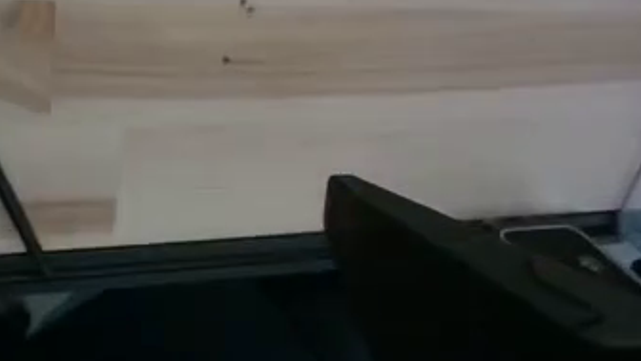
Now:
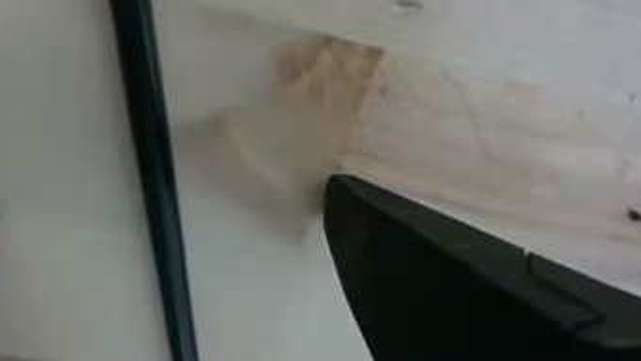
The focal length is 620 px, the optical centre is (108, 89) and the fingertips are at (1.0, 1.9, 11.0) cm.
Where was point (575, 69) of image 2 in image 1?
out of view
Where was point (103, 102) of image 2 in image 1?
out of view
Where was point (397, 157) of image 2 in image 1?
[86, 55]
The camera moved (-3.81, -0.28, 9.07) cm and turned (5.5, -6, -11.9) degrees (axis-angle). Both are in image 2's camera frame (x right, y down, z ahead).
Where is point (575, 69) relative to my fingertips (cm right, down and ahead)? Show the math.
In image 1: out of view, so can't triangulate
Depth ≈ 10.4 cm
Right of the camera = (x − centre x) × depth ÷ focal length = (575 − 108) × 10.4 ÷ 620 = 7.8 cm
Down from the camera = (y − centre y) × depth ÷ focal length = (69 − 89) × 10.4 ÷ 620 = -0.3 cm
From the fingertips = (right, down, depth) − fingertips = (7.8, -0.3, 10.4) − (1.0, 1.9, 11.0) = (6.8, -2.2, -0.6) cm
Would the fingertips close on that exact spot? no
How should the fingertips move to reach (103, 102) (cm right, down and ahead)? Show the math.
In image 1: out of view, so can't triangulate
Depth ≈ 10.6 cm
Right of the camera = (x − centre x) × depth ÷ focal length = (103 − 108) × 10.6 ÷ 620 = -0.1 cm
Down from the camera = (y − centre y) × depth ÷ focal length = (102 − 89) × 10.6 ÷ 620 = 0.2 cm
From the fingertips = (right, down, depth) − fingertips = (-0.1, 0.2, 10.6) − (1.0, 1.9, 11.0) = (-1.1, -1.7, -0.4) cm
Would the fingertips close on that exact spot? maybe
